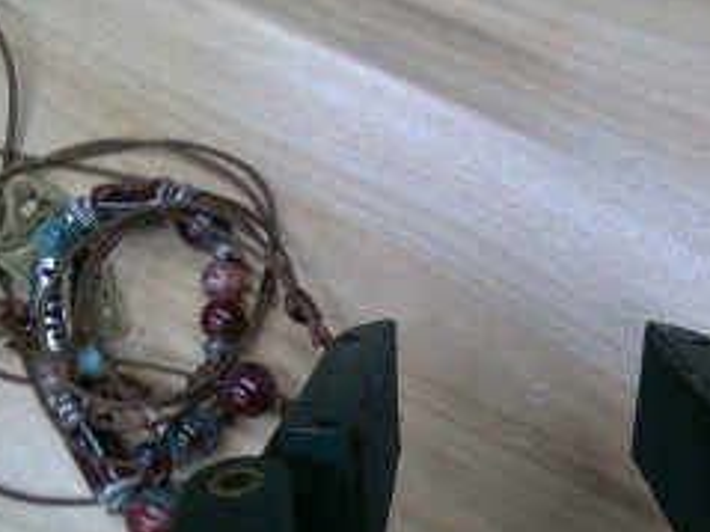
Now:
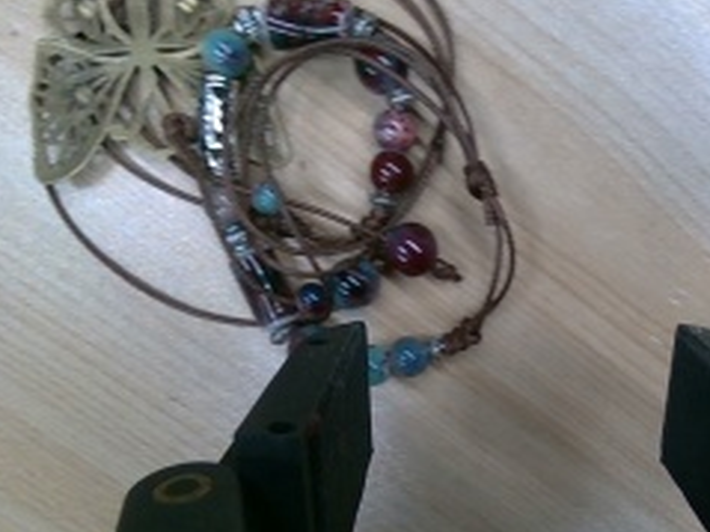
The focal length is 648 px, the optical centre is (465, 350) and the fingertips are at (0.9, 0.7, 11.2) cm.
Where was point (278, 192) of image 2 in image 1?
[103, 351]
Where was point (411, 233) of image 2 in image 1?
[245, 371]
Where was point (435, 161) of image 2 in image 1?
[266, 305]
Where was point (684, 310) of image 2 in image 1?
[547, 404]
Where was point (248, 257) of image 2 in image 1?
[77, 423]
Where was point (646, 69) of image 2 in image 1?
[454, 192]
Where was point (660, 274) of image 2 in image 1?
[513, 374]
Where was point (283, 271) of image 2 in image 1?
[118, 430]
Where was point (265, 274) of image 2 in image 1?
[97, 439]
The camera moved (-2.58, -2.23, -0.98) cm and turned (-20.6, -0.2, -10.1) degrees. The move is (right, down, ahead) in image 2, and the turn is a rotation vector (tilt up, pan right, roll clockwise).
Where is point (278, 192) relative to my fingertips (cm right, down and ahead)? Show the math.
Same point in image 1: (103, 351)
Lens distortion: small
With the camera's turn undone = (103, 351) rotated by (20.6, 0.2, 10.1) degrees = (102, 37)
Disparity in x = 102 - 278 = -176 px
Pixels from centre = 102 - 465 = -363 px
Depth = (focal length · move right - pixels from centre · move ahead) / disparity = (648 · (-2.58) - (-363) · (-0.98)) / (-176) = (-1671.84 - 355.74) / (-176) = -2027.58 / (-176) = 11.5 cm
Right of the camera = (x - centre x) · depth / focal length = (278 - 465) · 11.5 / 648 = -3.3 cm
Down from the camera = (y - centre y) · depth / focal length = (192 - 350) · 11.5 / 648 = -2.8 cm
Offset = (right, down, depth) - fingertips = (-3.3, -2.8, 11.5) - (0.9, 0.7, 11.2) = (-4.2, -3.5, 0.3) cm
Between the fingers? no
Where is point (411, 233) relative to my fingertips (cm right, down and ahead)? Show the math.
Same point in image 1: (245, 371)
Lens distortion: small
With the camera's turn undone = (245, 371) rotated by (20.6, 0.2, 10.1) degrees = (254, 89)
Disparity in x = 254 - 411 = -157 px
Pixels from centre = 254 - 465 = -211 px
Depth = (focal length · move right - pixels from centre · move ahead) / disparity = (648 · (-2.58) - (-211) · (-0.98)) / (-157) = (-1671.84 - 206.78) / (-157) = -1878.62 / (-157) = 12.0 cm
Right of the camera = (x - centre x) · depth / focal length = (411 - 465) · 12.0 / 648 = -1.0 cm
Down from the camera = (y - centre y) · depth / focal length = (233 - 350) · 12.0 / 648 = -2.2 cm
Offset = (right, down, depth) - fingertips = (-1.0, -2.2, 12.0) - (0.9, 0.7, 11.2) = (-1.9, -2.9, 0.8) cm
Between the fingers? no
